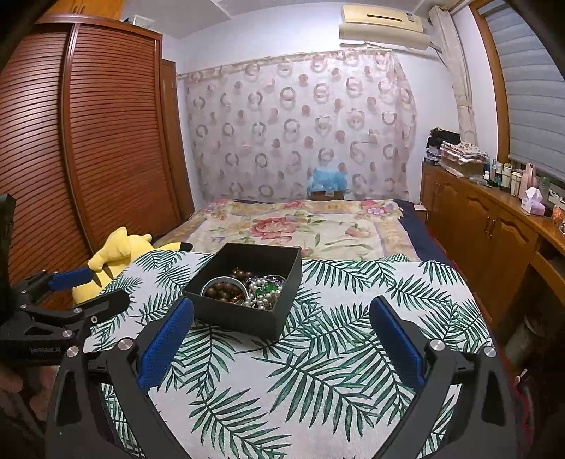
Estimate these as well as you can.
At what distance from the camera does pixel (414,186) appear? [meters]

Approximately 1.87 m.

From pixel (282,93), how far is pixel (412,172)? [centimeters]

They're about 148 cm apart.

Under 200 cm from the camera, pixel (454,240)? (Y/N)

Y

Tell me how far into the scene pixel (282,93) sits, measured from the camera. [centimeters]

The camera is 174 cm from pixel (282,93).

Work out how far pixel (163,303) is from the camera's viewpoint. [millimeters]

Close to 314 mm.

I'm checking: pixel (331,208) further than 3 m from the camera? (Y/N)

N

